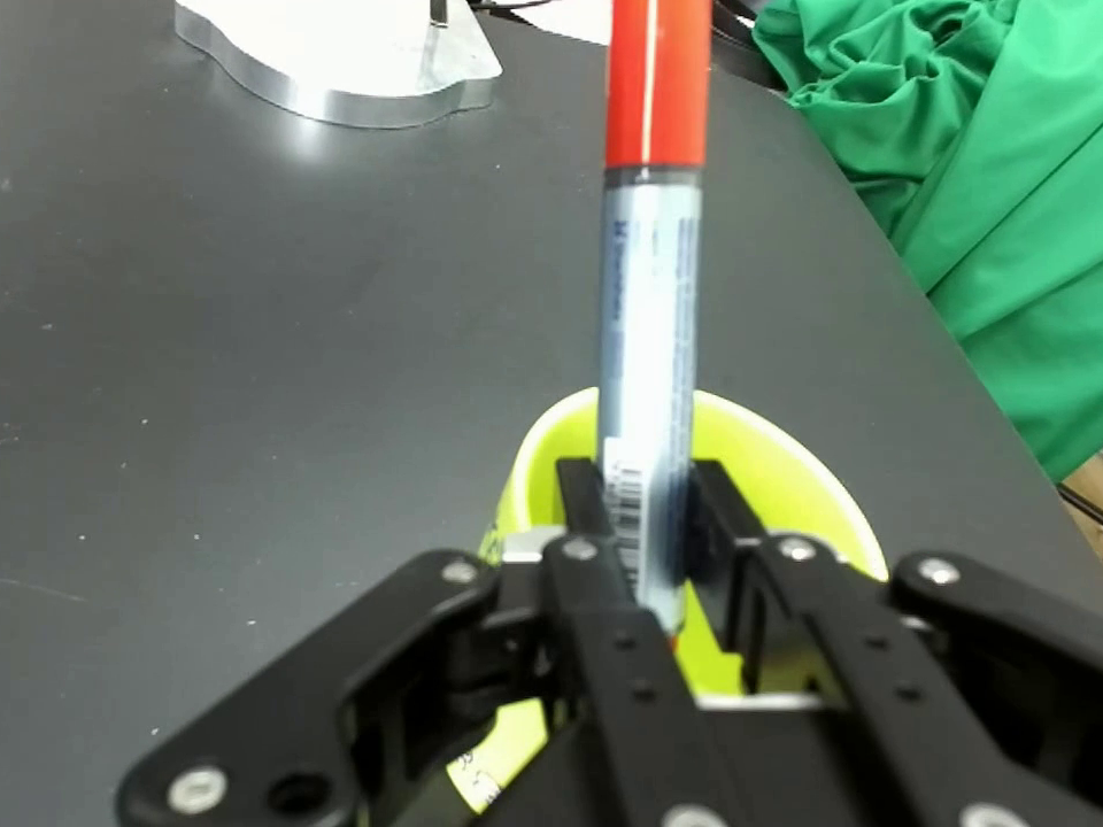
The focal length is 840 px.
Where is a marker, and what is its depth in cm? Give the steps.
Pixel: (654, 122)
Edges: (601, 313), (695, 317)
Apparent size = sqrt((695 - 601)**2 + (317 - 313)**2) = 94 px
Real size ~ 1.7 cm
Distance = focal length * real size / apparent size = 840 * 1.7 / 94 = 15.2 cm
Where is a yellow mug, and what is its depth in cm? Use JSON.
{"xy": [792, 489], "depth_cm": 20.3}
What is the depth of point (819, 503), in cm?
19.7
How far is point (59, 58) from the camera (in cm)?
43.1
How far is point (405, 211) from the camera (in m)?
0.415
